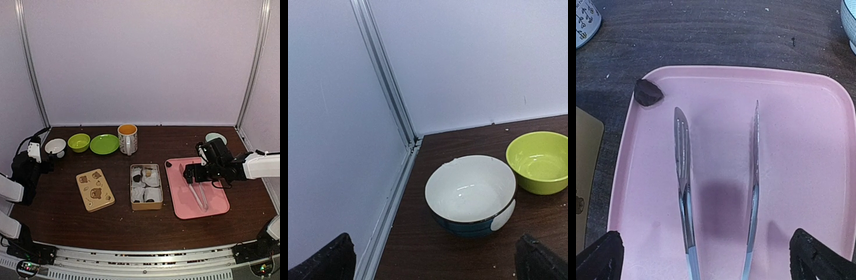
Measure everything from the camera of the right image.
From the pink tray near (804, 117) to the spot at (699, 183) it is 4.5 inches.
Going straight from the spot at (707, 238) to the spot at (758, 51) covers 7.6 inches.
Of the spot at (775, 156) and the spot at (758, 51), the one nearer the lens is the spot at (775, 156).
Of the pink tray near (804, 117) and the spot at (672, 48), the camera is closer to the pink tray near (804, 117).
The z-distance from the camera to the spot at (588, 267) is 2.2 inches.
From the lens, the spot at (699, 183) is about 6.6 inches away.
